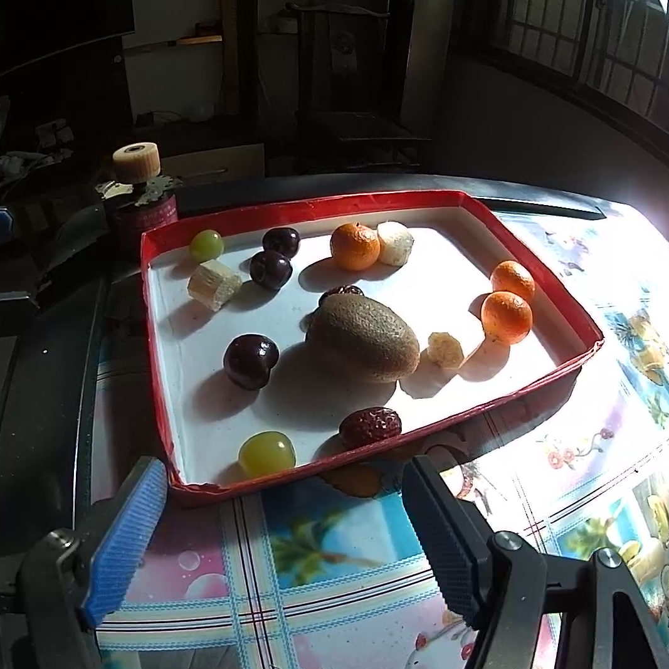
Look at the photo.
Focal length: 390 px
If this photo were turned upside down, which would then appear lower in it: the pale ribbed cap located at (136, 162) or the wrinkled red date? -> the pale ribbed cap
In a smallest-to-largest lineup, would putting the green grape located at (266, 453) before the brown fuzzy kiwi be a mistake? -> no
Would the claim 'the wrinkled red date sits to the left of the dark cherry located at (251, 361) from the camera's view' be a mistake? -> yes
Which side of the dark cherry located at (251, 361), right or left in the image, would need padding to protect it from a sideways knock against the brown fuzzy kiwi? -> right
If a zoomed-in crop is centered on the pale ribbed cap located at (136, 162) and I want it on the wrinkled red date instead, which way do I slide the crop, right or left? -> right
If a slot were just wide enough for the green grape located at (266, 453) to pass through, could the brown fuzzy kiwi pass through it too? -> no
